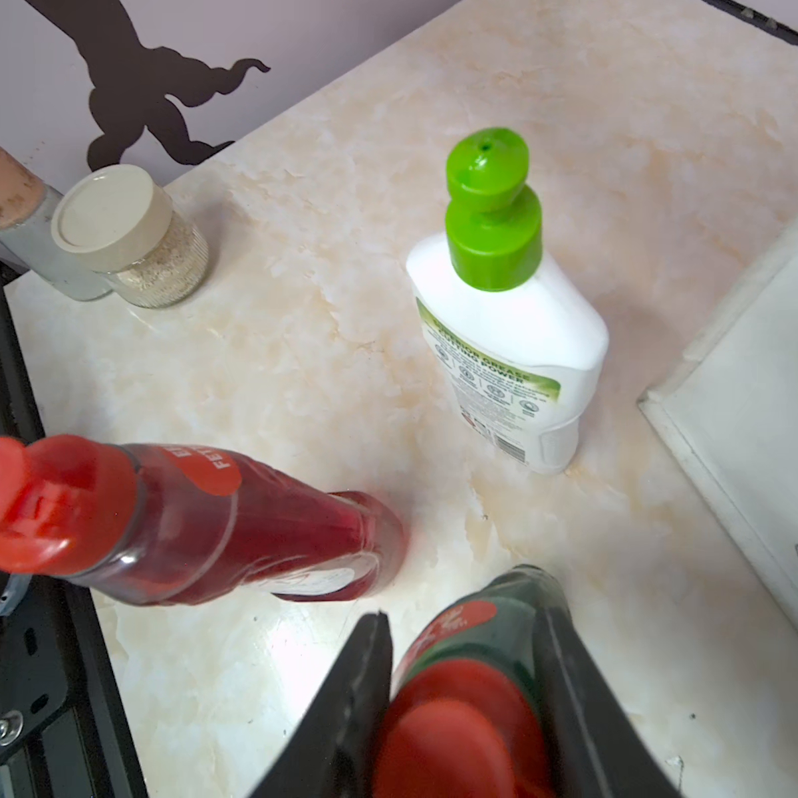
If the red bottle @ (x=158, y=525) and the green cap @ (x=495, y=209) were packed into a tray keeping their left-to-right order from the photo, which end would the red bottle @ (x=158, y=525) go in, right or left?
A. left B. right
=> A.
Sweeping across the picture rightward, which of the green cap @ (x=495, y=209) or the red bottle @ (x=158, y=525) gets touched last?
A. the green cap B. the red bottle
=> A.
